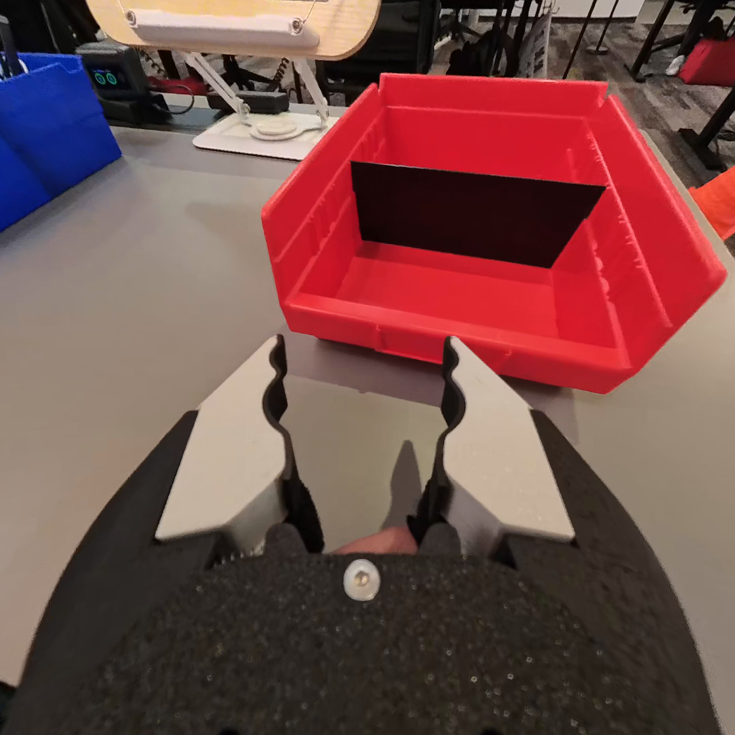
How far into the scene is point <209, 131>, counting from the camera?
approximately 489 millimeters
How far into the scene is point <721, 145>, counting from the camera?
approximately 2030 millimeters
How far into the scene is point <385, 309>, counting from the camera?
approximately 188 millimeters
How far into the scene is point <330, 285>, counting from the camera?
approximately 252 millimeters
